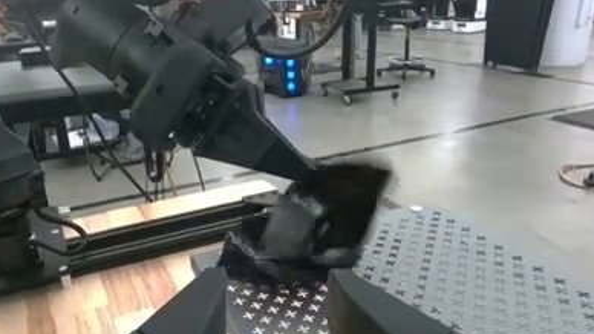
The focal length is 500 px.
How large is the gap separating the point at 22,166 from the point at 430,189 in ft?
8.948

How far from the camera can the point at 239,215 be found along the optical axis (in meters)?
0.722

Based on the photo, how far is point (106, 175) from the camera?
10.562 ft

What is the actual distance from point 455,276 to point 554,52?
602.7cm

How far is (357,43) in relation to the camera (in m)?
5.430

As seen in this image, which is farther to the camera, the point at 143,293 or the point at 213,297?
the point at 143,293

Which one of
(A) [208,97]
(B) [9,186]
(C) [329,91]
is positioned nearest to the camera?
(A) [208,97]

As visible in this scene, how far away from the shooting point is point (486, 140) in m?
3.868

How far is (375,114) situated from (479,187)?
5.351 ft

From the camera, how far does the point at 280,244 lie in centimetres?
33.6

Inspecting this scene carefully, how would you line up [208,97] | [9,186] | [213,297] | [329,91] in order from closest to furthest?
1. [213,297]
2. [208,97]
3. [9,186]
4. [329,91]

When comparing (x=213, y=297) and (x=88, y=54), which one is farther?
(x=88, y=54)

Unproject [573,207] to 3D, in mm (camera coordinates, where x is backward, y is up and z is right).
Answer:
(-2806, -220, 1424)

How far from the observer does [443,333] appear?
77mm

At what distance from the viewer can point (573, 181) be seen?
3.137m

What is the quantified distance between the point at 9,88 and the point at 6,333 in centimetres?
79.3

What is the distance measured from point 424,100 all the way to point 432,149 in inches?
52.84

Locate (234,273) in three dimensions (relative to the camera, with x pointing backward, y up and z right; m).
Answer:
(-0.342, -0.074, -0.044)

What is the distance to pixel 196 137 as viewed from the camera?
1.062ft

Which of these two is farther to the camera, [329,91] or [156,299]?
[329,91]

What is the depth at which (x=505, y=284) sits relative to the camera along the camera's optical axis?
0.330m

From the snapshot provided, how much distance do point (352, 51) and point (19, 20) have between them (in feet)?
16.717

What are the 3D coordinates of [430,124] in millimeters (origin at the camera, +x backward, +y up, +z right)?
(-4172, 325, 1038)
